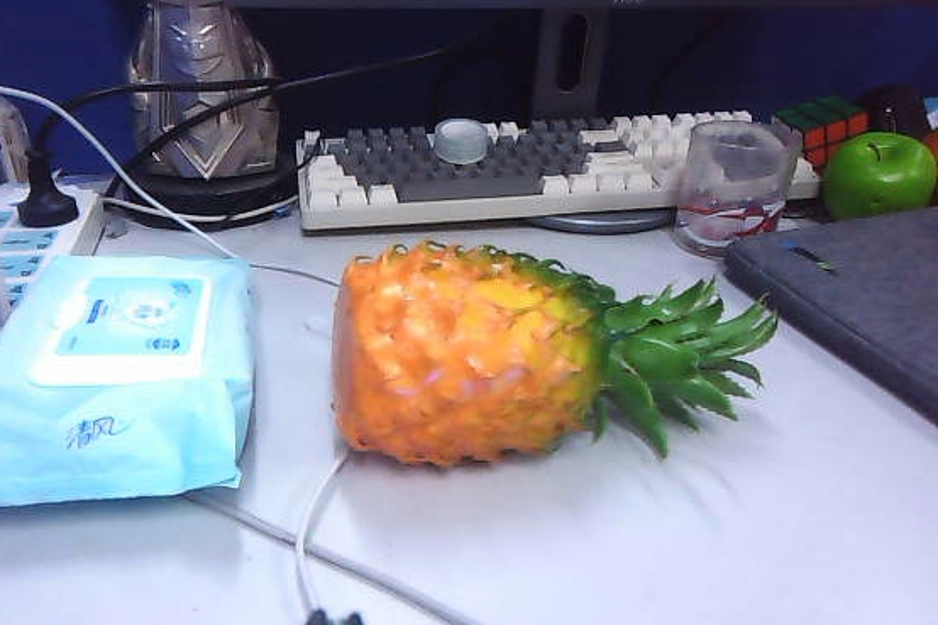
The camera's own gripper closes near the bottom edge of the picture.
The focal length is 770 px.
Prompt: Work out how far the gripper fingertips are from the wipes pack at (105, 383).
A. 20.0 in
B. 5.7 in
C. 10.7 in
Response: C.

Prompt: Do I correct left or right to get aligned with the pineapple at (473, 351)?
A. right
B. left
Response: A.

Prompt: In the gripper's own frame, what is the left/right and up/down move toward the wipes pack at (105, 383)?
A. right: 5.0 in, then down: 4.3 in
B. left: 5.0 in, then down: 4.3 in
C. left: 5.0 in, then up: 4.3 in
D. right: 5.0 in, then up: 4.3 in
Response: B.

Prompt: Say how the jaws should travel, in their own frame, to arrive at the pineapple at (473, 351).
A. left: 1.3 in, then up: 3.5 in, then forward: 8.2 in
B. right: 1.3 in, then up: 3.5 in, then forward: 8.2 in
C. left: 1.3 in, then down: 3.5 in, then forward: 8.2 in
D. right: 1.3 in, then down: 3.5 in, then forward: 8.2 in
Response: D.

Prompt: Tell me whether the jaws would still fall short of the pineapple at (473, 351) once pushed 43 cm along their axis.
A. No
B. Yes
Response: A.

